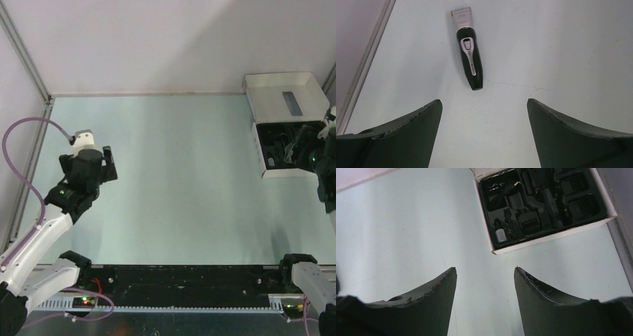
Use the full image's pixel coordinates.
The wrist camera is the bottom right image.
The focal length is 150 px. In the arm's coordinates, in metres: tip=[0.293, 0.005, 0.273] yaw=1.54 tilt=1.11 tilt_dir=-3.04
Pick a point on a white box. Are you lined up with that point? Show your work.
White box: at (553, 235)
Where the gripper would land if it went straight down: (510, 278)
Error right in the image ~ 0.104 m
Error up in the image ~ 0.096 m
Image right, in the arm's axes = (cos(yaw), sin(yaw)) = (cos(1.54), sin(1.54)) = (0.031, 1.000)
Image up, in the arm's axes = (-sin(yaw), cos(yaw)) = (-1.000, 0.031)
Move = error right * image right + error up * image up = 0.104 * (0.031, 1.000) + 0.096 * (-1.000, 0.031) = (-0.093, 0.107) m
New position = tip + move = (0.293, 0.005) + (-0.093, 0.107) = (0.200, 0.112) m
Length of the move = sqrt((-0.093)**2 + 0.107**2) = 0.142 m
Lined up (within 0.02 m)? 0.142 >= 0.02, so no
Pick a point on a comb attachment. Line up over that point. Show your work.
Comb attachment: at (528, 220)
Where the gripper would land if it went straight down: (510, 278)
Error right in the image ~ 0.052 m
Error up in the image ~ 0.136 m
Image right, in the arm's axes = (cos(yaw), sin(yaw)) = (cos(1.54), sin(1.54)) = (0.031, 1.000)
Image up, in the arm's axes = (-sin(yaw), cos(yaw)) = (-1.000, 0.031)
Move = error right * image right + error up * image up = 0.052 * (0.031, 1.000) + 0.136 * (-1.000, 0.031) = (-0.134, 0.056) m
New position = tip + move = (0.293, 0.005) + (-0.134, 0.056) = (0.159, 0.061) m
Length of the move = sqrt((-0.134)**2 + 0.056**2) = 0.145 m
Lined up before the move (within 0.02 m)? 0.145 >= 0.02, so no
